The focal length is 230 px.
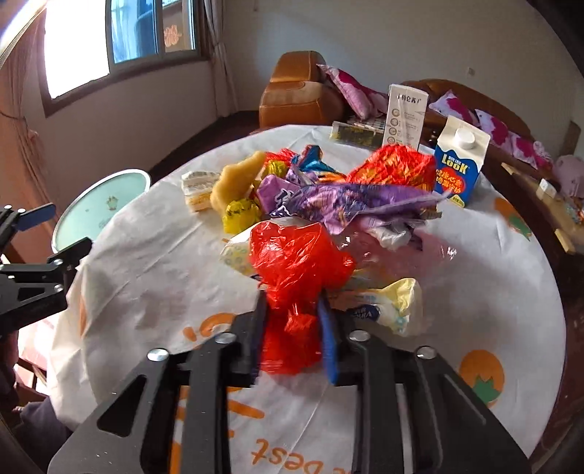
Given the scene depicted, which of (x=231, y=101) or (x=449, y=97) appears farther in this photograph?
(x=231, y=101)

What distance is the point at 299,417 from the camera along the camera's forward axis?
0.099m

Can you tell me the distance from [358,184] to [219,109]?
262.7 cm

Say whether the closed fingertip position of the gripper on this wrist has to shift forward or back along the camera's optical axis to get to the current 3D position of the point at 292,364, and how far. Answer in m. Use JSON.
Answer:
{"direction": "back", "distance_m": 0.025}

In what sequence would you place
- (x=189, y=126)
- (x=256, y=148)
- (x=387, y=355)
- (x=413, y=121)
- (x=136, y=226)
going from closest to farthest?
(x=387, y=355) < (x=136, y=226) < (x=413, y=121) < (x=256, y=148) < (x=189, y=126)

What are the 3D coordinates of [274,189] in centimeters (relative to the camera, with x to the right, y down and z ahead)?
(-1.2, -4.1, 18.3)

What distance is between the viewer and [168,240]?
196mm

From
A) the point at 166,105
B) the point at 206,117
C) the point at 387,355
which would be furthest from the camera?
the point at 206,117

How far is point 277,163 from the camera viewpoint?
0.754 ft

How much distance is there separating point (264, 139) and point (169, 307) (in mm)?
308

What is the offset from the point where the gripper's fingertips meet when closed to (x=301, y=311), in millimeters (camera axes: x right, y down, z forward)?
(5, -2, -25)

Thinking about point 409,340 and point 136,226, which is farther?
point 136,226

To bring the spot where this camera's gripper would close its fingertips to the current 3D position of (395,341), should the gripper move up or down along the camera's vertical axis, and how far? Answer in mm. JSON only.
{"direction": "down", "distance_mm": 35}

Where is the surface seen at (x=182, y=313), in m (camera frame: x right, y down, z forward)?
(-0.078, 0.054, 0.147)

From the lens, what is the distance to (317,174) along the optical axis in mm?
199

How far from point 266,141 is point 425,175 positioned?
0.906 ft

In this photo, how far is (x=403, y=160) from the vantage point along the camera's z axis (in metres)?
0.154

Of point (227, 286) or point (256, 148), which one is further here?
point (256, 148)

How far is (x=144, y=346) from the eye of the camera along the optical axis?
12.0 centimetres

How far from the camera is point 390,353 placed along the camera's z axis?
2.56 inches

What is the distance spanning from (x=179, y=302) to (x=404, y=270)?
0.186 m

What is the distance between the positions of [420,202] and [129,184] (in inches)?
18.52

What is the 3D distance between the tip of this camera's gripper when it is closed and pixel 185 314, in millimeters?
81

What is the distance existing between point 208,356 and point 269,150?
0.318 metres

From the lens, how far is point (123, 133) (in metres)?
1.083

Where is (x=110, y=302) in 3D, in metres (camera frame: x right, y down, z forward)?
(-0.145, 0.051, 0.135)

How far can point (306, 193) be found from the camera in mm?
152
